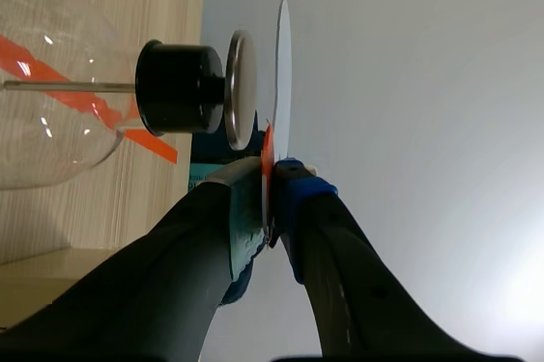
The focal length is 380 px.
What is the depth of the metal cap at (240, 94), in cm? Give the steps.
Actual size ≈ 4.7 cm
Edge pixels: (240, 30), (240, 150)
Size in the image = 150 - 30 = 120 px
Distance = focal length × actual size / size in the image = 380 × 4.7 / 120 = 14.9 cm
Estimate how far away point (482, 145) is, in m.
1.171
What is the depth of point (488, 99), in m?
1.099
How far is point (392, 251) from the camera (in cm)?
143.7
